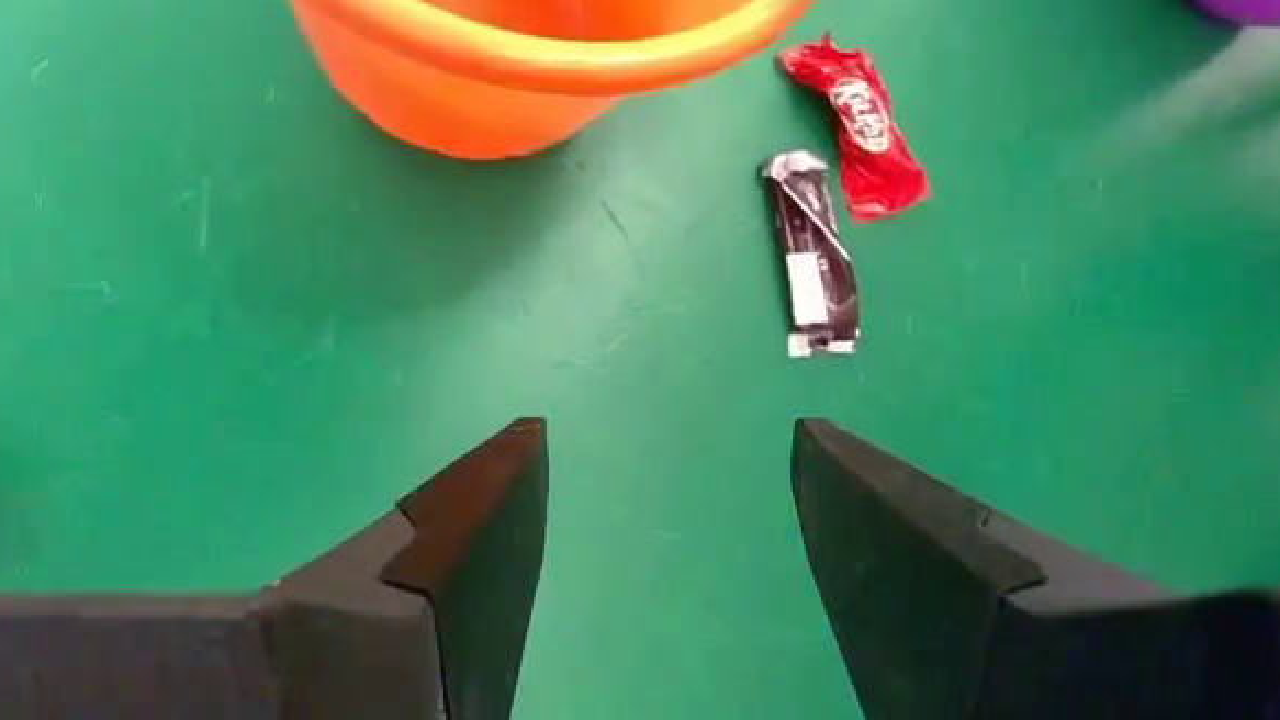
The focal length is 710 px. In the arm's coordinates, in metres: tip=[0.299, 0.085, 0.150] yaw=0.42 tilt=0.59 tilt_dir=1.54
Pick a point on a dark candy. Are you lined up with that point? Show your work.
Dark candy: pixel (809, 249)
Going straight down, the gripper lands at: (522, 457)
Gap right in the picture ≈ 0.116 m
Gap up in the picture ≈ 0.085 m
Picture right, in the arm's axes = (cos(yaw), sin(yaw)) = (cos(0.42), sin(0.42)) = (0.913, 0.408)
Picture up, in the arm's axes = (-sin(yaw), cos(yaw)) = (-0.408, 0.913)
Move = gap right * picture right + gap up * picture up = 0.116 * (0.913, 0.408) + 0.085 * (-0.408, 0.913) = (0.071, 0.125) m
Target = tip + move = (0.299, 0.085) + (0.071, 0.125) = (0.370, 0.210) m
Distance to move = sqrt(0.071^2 + 0.125^2) = 0.144 m
Lined up (within 0.02 m)? 0.144 >= 0.02, so no
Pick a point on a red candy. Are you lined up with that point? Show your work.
Red candy: pixel (857, 117)
Going straight down, the gripper lands at: (522, 457)
Gap right in the picture ≈ 0.137 m
Gap up in the picture ≈ 0.142 m
Picture right, in the arm's axes = (cos(yaw), sin(yaw)) = (cos(0.42), sin(0.42)) = (0.913, 0.408)
Picture up, in the arm's axes = (-sin(yaw), cos(yaw)) = (-0.408, 0.913)
Move = gap right * picture right + gap up * picture up = 0.137 * (0.913, 0.408) + 0.142 * (-0.408, 0.913) = (0.067, 0.186) m
Target = tip + move = (0.299, 0.085) + (0.067, 0.186) = (0.366, 0.271) m
Distance to move = sqrt(0.067^2 + 0.186^2) = 0.198 m
Lined up (within 0.02 m)? 0.198 >= 0.02, so no
